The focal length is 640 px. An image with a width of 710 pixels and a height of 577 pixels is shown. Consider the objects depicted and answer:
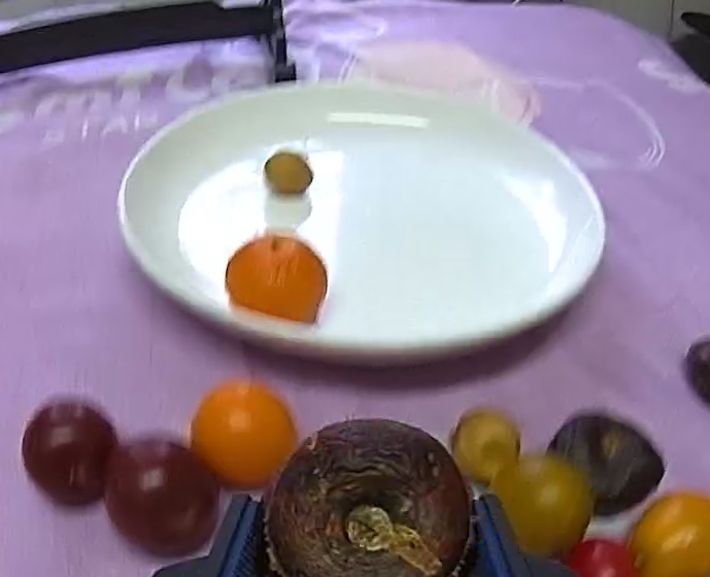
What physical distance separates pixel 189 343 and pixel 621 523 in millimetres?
201

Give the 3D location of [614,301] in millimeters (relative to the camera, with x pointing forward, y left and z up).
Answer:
(320, -139, -5)

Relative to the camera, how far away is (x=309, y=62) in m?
0.526

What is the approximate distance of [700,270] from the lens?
0.342m

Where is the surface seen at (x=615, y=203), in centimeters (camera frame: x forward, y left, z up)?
(38.5, -16.8, 5.8)

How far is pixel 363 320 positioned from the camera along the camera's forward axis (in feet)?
0.939

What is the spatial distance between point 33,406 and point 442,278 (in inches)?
7.98

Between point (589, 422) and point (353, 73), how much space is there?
1.192ft

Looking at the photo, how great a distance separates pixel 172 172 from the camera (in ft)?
1.153

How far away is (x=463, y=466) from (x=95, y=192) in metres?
0.272

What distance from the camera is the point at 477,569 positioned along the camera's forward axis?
0.101m

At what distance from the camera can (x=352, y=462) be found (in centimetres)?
10.9

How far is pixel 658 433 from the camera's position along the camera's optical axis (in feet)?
0.841

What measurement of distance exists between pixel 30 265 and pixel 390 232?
0.648ft

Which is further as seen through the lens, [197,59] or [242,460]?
[197,59]

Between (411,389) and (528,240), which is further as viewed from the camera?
(528,240)

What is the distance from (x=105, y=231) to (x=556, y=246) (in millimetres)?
248

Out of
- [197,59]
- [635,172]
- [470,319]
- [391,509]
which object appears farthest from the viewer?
[197,59]

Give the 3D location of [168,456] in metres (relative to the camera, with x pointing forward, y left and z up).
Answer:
(0.196, 0.061, -0.054)

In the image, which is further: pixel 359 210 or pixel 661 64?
pixel 661 64

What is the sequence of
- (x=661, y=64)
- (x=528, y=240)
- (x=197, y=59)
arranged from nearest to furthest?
1. (x=528, y=240)
2. (x=197, y=59)
3. (x=661, y=64)

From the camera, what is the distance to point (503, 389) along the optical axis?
0.270 meters

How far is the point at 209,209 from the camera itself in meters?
0.346
